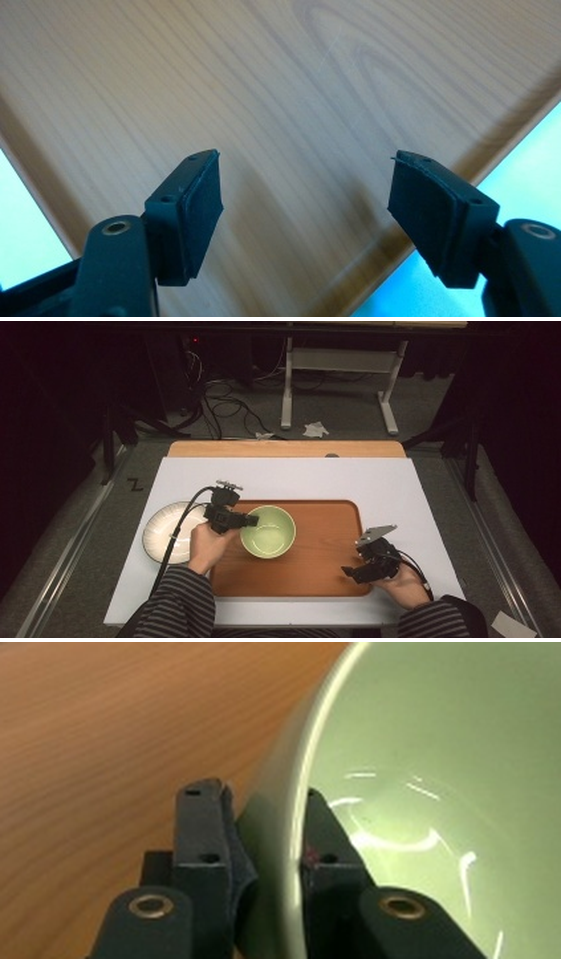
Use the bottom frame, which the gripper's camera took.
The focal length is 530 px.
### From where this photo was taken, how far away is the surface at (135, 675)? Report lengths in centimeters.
I'd say 19.6 cm.

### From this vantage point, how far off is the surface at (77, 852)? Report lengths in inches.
About 6.5 in from the camera.

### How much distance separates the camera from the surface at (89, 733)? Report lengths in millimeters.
180 mm from the camera.

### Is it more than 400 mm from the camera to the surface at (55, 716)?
No.

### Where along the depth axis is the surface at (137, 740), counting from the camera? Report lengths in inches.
Roughly 7.4 in.

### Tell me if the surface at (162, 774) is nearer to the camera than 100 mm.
No.

